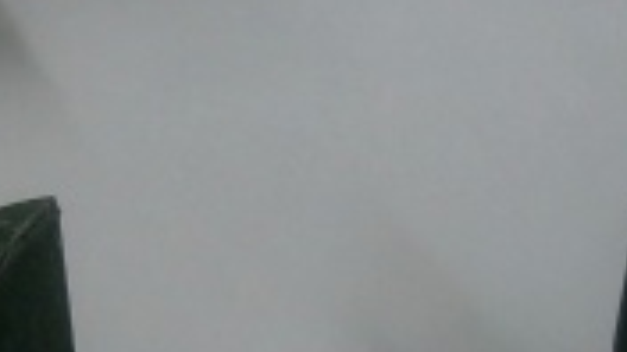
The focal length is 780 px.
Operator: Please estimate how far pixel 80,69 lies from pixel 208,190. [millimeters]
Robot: 77 mm
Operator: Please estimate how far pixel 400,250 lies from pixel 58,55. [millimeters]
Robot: 147 mm
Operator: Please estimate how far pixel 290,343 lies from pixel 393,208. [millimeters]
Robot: 45 mm
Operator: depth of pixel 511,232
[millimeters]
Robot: 191 mm
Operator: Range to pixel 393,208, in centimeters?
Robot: 20.2 cm
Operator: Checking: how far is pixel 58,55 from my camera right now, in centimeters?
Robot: 27.0 cm
